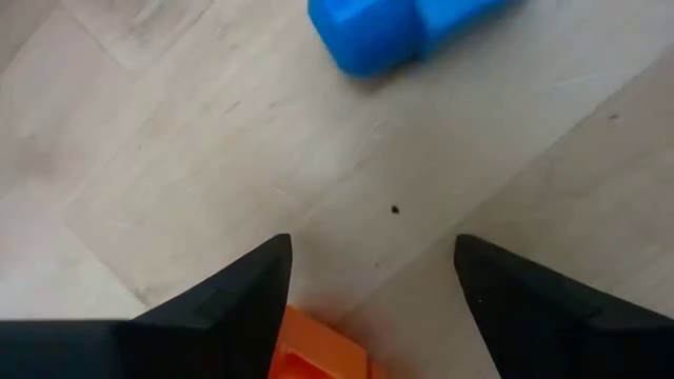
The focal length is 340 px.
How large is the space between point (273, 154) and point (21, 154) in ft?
0.306

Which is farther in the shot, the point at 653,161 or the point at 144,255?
the point at 144,255

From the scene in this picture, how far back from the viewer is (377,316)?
0.115 m

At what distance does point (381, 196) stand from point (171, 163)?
0.236 ft

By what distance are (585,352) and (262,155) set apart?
3.72 inches

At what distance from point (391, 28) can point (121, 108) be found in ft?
0.305

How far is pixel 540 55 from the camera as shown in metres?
0.098

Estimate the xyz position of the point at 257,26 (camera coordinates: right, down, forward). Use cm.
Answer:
(-2.6, -5.2, 10.6)

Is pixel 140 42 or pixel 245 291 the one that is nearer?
pixel 245 291

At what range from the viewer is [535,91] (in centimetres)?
10.0

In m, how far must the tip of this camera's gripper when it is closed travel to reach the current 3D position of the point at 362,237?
0.006

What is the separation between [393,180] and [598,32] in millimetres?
72

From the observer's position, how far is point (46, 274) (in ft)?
0.418

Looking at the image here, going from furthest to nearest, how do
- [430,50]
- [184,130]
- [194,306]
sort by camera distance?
[184,130], [430,50], [194,306]

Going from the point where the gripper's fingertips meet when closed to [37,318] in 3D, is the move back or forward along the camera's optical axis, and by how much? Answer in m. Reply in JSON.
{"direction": "forward", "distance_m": 0.021}

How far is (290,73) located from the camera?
10.7 centimetres

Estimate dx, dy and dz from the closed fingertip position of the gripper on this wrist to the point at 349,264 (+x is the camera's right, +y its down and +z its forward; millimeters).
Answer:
(-7, 5, 4)

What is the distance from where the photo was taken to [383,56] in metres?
0.087

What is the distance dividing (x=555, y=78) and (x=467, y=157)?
3.3 cm

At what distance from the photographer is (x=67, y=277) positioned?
12.6cm

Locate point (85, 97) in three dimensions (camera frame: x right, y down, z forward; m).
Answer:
(-0.087, -0.033, 0.115)

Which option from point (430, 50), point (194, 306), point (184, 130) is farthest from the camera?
point (184, 130)

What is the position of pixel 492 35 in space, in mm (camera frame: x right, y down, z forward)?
(45, -46, 99)

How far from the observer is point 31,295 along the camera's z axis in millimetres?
129

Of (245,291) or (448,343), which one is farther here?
(448,343)

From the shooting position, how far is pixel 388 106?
10.5 cm

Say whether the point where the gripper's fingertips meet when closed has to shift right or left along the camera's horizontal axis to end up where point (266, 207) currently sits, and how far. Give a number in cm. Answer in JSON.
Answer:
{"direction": "left", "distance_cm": 3.4}
